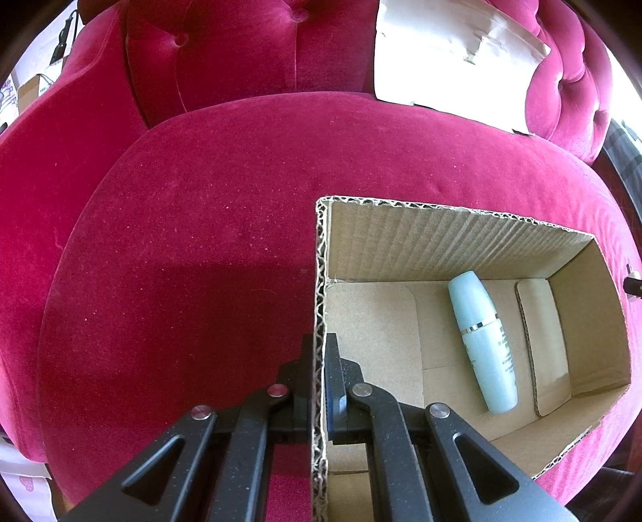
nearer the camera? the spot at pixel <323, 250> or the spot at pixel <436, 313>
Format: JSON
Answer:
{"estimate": "spot at pixel <323, 250>"}
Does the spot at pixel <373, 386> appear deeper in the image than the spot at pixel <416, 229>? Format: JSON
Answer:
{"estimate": false}
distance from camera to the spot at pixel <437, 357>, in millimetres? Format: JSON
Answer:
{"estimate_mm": 124}
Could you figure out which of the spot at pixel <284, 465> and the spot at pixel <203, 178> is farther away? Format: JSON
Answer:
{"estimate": "spot at pixel <203, 178>"}
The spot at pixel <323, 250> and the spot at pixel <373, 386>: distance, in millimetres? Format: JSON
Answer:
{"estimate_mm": 51}
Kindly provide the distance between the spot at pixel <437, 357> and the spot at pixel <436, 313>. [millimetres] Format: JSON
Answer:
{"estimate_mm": 26}
